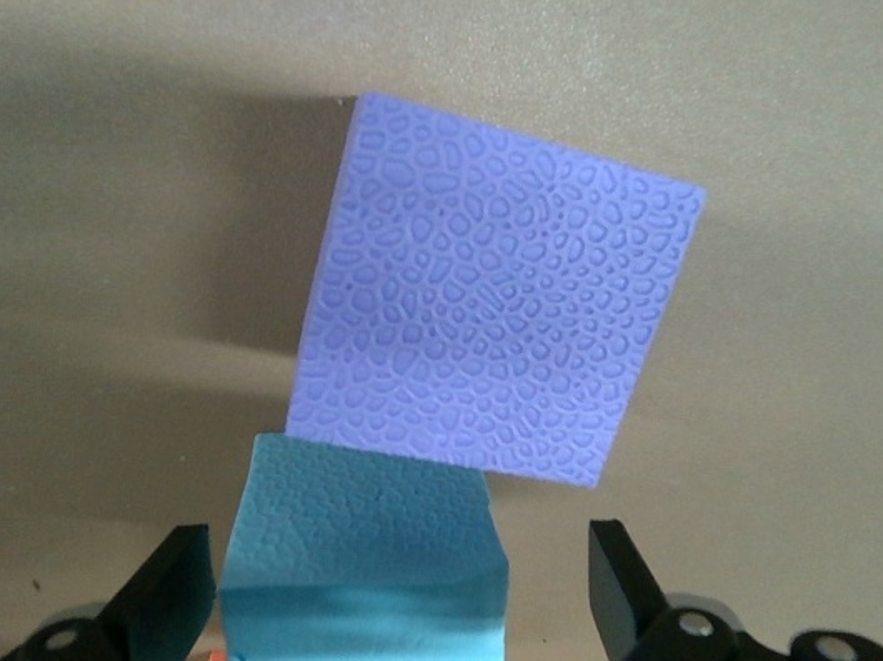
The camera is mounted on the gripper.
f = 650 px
The TCP reaches the purple block at pixel 492,313 after a tool-frame translation of 1.8 centimetres to the right, 6.5 centimetres up and 5.4 centimetres back.
